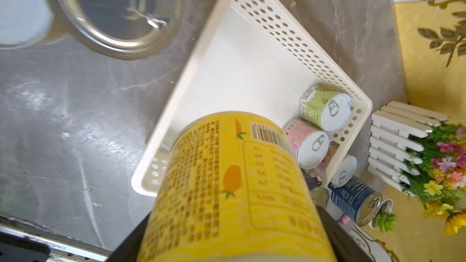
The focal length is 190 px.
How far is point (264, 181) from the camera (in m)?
0.064
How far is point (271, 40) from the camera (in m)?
0.316
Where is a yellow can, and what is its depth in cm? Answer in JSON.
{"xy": [235, 220], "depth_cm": 5.3}
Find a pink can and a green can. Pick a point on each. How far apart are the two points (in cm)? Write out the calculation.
Pink can: at (310, 140), depth: about 34.6 cm
Green can: at (323, 105), depth: about 33.7 cm
Offset in the image plane: about 6.3 cm
Depth offset = 34.6 - 33.7 = 0.9 cm
Straight-line distance = sqrt(offset in the image plane^2 + depth offset^2) = sqrt(6.3^2 + 0.9^2) = 6.4 cm
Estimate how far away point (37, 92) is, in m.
0.214
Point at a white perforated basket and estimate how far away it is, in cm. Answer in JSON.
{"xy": [257, 59], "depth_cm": 31.7}
